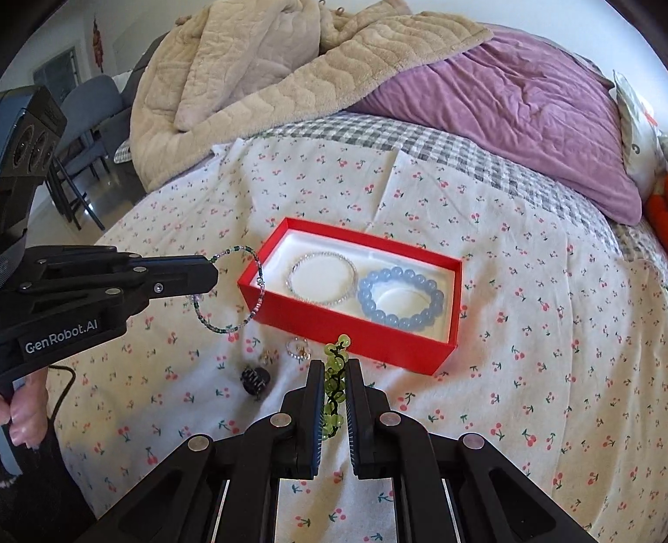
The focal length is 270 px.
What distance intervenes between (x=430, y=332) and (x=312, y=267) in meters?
0.120

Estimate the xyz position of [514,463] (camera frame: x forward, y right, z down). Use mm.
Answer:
(145, 155, 157)

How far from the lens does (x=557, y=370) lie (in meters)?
0.192

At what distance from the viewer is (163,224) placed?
39.5cm

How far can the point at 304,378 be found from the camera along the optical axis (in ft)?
0.700

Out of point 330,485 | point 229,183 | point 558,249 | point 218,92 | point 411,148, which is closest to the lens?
point 330,485

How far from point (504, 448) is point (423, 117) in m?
0.602

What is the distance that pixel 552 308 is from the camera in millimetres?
234

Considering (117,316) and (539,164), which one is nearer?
(117,316)

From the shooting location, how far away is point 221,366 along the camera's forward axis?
22.0 cm

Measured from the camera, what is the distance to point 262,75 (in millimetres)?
620

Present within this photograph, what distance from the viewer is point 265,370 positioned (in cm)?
21.8

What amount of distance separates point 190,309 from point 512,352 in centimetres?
33.7

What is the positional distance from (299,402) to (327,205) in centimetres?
29.8

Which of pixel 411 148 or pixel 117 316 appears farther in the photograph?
pixel 411 148

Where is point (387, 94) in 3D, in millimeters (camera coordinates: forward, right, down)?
(511, 118, -408)

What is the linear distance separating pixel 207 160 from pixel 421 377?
58.2 cm

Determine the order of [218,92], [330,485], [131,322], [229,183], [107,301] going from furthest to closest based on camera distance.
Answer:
[218,92] > [229,183] > [131,322] > [330,485] > [107,301]

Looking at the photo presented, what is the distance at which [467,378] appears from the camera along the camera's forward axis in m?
0.201

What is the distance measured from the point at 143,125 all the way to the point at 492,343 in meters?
0.991

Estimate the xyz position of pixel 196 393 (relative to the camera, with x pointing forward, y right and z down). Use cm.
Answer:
(20.1, -12.5, 10.7)

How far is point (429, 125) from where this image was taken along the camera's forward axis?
1.658 ft

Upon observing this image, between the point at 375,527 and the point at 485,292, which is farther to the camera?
the point at 485,292
